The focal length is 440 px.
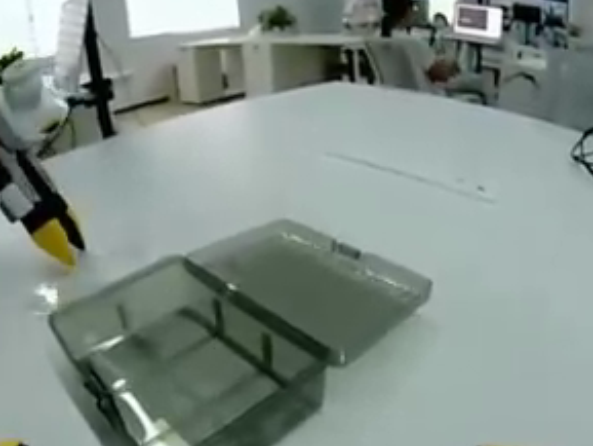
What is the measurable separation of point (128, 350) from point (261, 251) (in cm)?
14.0

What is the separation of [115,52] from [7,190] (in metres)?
5.128

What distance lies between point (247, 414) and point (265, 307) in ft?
0.369

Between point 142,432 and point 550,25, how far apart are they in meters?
7.219

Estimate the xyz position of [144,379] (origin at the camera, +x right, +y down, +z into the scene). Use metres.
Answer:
(-0.103, 0.107, 0.271)

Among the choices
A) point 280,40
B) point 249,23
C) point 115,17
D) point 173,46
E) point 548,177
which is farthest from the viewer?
point 249,23

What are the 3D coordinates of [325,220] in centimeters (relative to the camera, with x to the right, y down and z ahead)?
(3.2, -0.2, 48.0)

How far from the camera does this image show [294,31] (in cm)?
443.0

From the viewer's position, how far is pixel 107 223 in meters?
0.494

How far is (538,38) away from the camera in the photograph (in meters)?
5.524

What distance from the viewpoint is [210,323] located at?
0.319 meters

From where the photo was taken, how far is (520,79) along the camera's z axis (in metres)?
2.299

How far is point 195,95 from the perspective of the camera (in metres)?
4.910

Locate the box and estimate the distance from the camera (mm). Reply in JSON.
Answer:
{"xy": [198, 362], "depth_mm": 287}

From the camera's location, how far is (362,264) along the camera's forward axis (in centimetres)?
35.0

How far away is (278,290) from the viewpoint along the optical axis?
320 mm

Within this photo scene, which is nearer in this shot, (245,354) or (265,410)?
(265,410)

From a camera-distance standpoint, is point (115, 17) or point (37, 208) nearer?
point (37, 208)
